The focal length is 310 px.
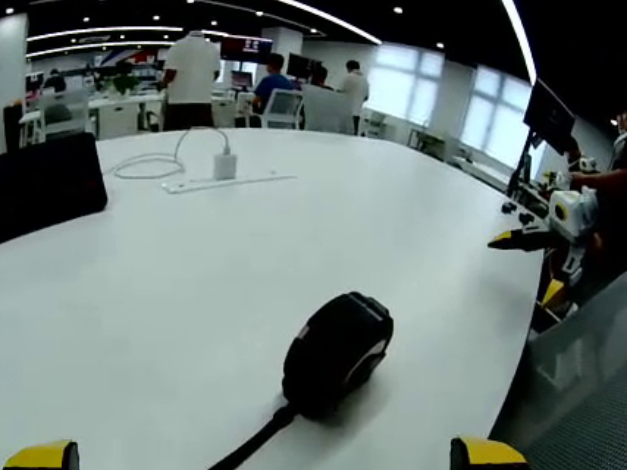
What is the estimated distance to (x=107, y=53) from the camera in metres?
4.411

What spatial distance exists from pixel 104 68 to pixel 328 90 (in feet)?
16.430

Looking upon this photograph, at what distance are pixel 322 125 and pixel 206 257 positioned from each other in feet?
5.232

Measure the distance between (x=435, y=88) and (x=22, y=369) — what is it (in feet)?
20.940

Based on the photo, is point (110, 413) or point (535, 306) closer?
point (110, 413)

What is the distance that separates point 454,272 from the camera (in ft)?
1.596

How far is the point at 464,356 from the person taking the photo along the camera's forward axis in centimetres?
30.8

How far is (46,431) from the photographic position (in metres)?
0.127

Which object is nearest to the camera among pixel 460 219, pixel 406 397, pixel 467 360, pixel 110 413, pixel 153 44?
pixel 110 413

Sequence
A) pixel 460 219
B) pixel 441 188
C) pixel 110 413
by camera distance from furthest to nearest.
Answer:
1. pixel 441 188
2. pixel 460 219
3. pixel 110 413

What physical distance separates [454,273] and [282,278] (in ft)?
0.977

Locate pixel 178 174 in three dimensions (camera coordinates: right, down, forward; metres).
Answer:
(-0.280, -0.138, 0.613)

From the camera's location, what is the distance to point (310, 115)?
1.702m

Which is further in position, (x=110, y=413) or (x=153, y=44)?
(x=153, y=44)

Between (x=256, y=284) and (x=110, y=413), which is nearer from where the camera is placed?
(x=110, y=413)

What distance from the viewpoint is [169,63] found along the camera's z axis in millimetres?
2437

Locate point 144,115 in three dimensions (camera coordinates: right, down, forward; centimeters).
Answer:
(-169.0, -133.4, 277.0)

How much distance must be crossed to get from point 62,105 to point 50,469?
3109mm

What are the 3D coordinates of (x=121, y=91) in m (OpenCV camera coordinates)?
(-2.033, -1.714, 2.751)

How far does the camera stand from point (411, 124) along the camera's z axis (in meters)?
5.595

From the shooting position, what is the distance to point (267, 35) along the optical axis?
579.5 centimetres

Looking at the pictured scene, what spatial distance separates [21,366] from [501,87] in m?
6.281

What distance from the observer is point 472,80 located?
15.492 feet
